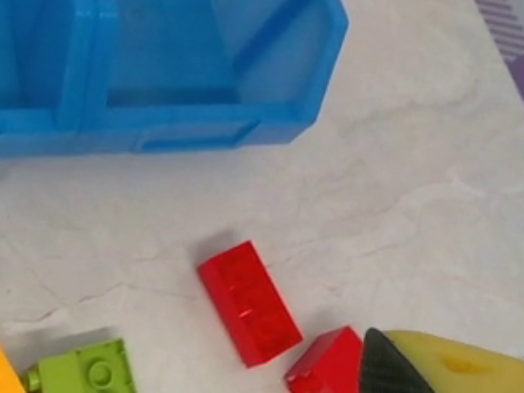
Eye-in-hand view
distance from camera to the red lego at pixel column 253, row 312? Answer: 0.382 metres
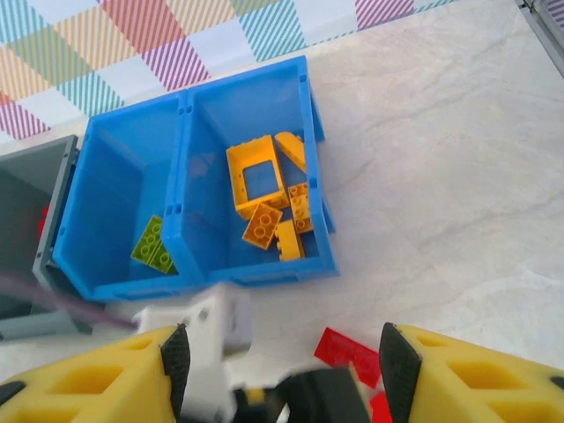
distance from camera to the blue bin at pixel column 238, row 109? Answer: 0.448 metres
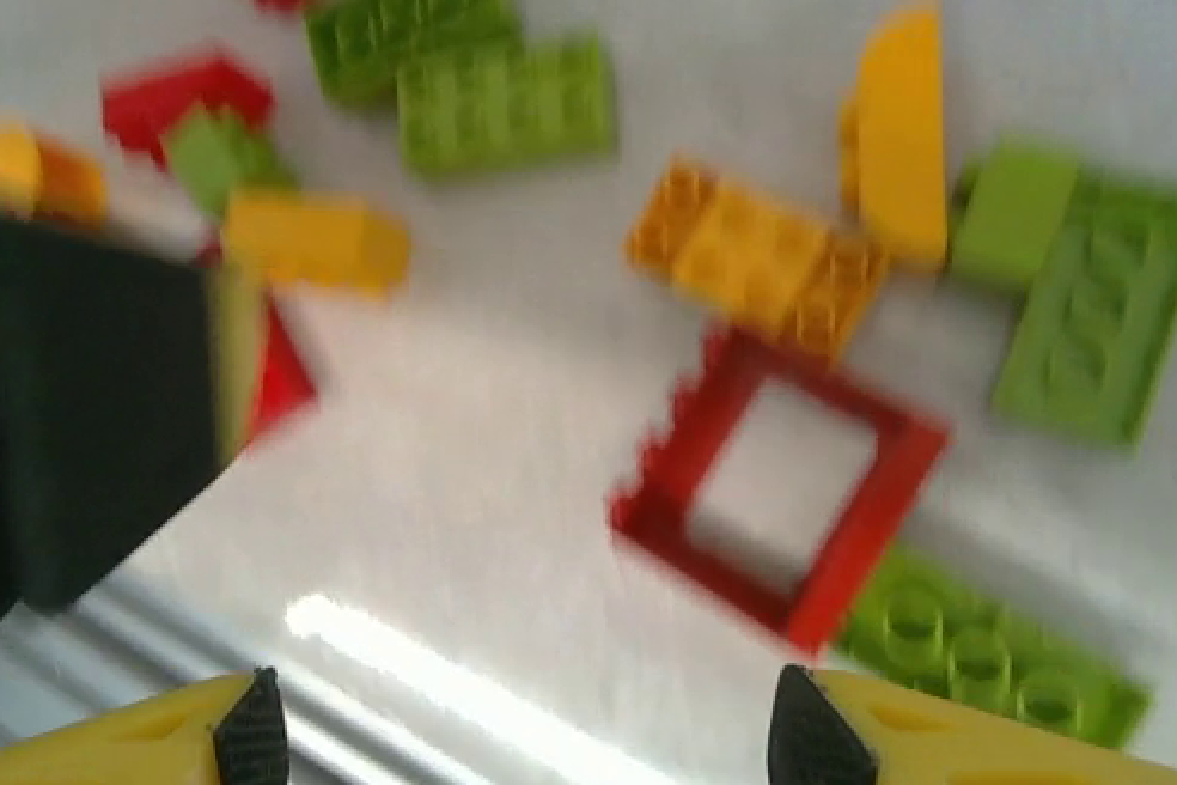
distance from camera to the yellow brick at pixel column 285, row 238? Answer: 0.279 metres
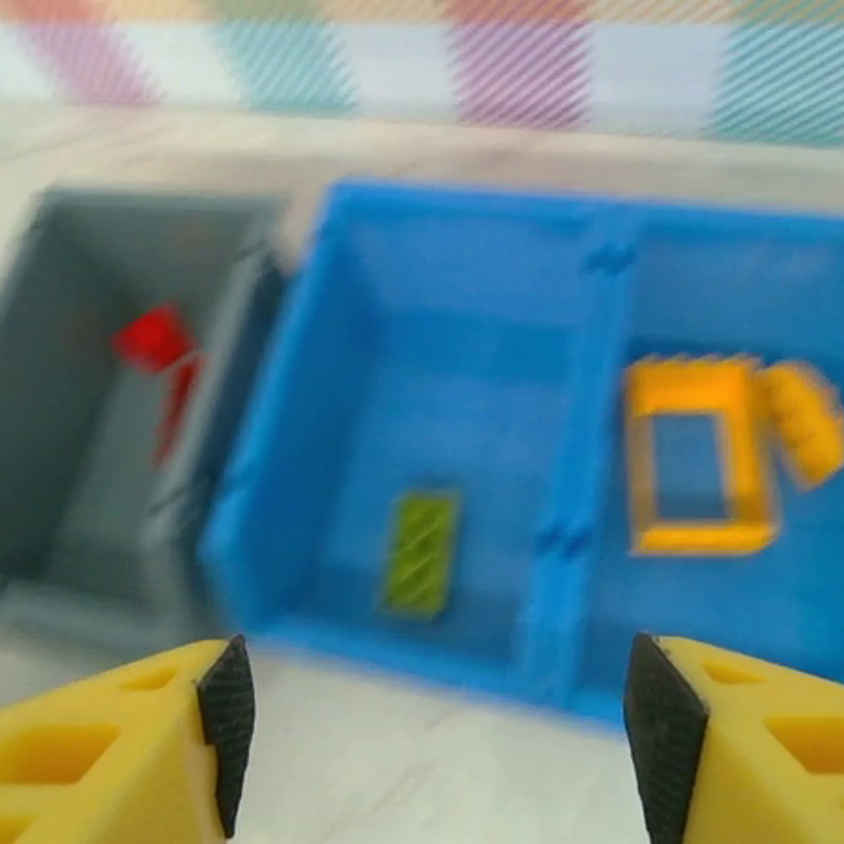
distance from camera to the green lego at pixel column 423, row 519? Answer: 0.400 metres
